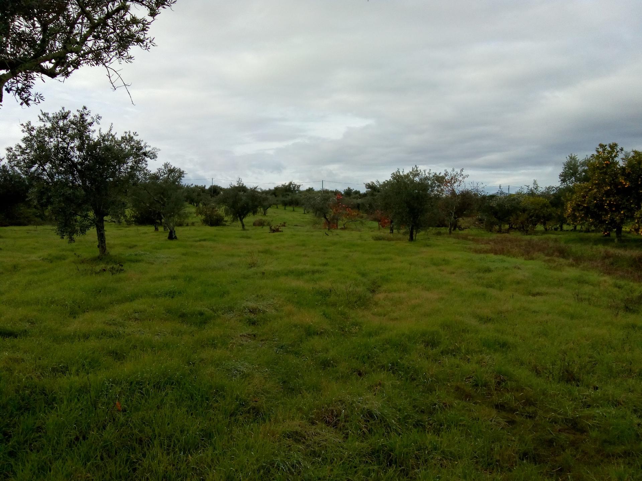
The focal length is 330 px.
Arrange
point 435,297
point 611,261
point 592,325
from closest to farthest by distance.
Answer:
point 592,325, point 435,297, point 611,261

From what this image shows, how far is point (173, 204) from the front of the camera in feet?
91.2

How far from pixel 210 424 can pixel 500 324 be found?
27.6 ft

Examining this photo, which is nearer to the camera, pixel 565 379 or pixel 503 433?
pixel 503 433

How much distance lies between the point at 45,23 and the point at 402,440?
8.16 m

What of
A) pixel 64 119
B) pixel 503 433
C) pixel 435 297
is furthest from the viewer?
pixel 64 119

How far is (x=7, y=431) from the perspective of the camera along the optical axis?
15.2ft

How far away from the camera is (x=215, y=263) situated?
1734 cm

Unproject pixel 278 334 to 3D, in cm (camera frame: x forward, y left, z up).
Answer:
(866, 112, -249)

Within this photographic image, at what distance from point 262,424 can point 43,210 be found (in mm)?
17371

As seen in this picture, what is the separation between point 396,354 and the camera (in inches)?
302

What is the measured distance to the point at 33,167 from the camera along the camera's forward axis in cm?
1552

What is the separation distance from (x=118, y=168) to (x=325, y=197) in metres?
29.1

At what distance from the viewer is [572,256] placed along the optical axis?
22234mm

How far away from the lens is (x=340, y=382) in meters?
6.46

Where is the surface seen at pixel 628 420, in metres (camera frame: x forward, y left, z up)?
(5.52, -5.17, -3.03)

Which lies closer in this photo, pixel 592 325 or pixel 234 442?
pixel 234 442

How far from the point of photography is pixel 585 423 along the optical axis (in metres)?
5.55

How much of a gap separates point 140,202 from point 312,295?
26.1 metres

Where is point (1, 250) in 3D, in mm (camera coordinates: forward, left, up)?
(19703, 19150, -572)

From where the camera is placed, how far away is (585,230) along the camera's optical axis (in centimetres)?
3391

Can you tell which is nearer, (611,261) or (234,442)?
(234,442)

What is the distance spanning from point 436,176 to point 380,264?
70.5 feet
